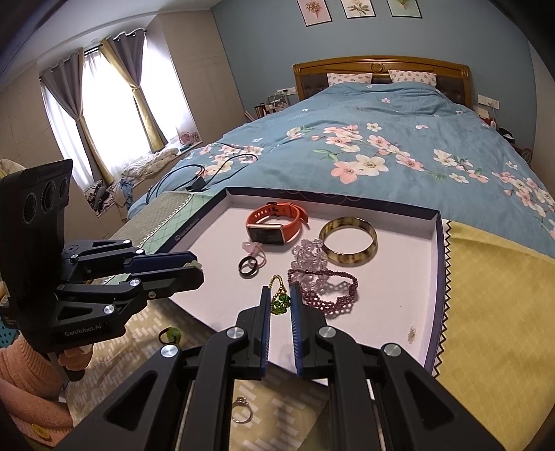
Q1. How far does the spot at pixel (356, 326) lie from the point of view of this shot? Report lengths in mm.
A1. The depth is 152 mm.

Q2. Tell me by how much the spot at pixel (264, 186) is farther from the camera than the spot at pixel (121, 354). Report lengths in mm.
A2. 331 mm behind.

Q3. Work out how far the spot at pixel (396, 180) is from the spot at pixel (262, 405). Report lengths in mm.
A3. I'd say 460 mm.

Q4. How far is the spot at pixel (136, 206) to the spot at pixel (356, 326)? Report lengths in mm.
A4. Estimated: 1106 mm.

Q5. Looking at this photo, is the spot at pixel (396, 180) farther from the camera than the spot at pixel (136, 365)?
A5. Yes.

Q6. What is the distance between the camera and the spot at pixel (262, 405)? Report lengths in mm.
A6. Approximately 122 mm.

